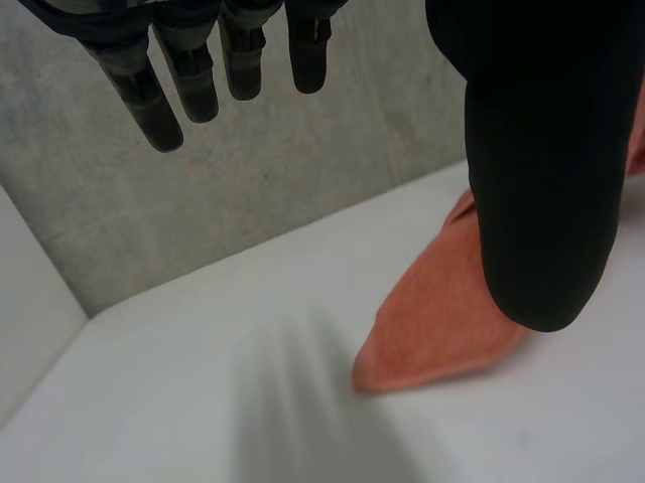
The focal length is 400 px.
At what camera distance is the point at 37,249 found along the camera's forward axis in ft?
1.920

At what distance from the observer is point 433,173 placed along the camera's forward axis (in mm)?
696

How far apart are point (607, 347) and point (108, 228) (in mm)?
647

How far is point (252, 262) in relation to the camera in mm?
609

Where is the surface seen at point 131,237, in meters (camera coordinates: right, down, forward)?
(-0.308, -0.011, 0.633)

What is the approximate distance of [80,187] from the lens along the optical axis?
0.598 meters

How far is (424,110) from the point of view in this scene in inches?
26.21

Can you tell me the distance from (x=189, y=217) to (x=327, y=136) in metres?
0.260

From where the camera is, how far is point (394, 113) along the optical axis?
2.157 ft

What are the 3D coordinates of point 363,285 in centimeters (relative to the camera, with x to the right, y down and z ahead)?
(4.4, 4.5, 44.2)

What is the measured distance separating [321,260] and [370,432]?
307 millimetres

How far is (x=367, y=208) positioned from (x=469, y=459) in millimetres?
480

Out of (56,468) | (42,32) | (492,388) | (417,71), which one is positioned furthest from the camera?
(417,71)

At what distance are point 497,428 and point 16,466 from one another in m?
0.395

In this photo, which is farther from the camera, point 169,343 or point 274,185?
point 274,185

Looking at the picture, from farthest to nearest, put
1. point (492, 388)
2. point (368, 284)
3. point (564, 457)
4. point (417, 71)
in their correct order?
point (417, 71)
point (368, 284)
point (492, 388)
point (564, 457)

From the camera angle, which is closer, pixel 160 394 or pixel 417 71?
pixel 160 394

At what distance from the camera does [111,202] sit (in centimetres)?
61.2

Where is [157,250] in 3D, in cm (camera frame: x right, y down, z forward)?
(-27.1, 0.9, 64.6)

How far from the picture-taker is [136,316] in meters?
0.571

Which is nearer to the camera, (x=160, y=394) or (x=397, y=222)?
(x=160, y=394)

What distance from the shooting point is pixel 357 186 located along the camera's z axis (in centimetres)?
68.1

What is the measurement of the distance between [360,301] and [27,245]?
0.493 meters
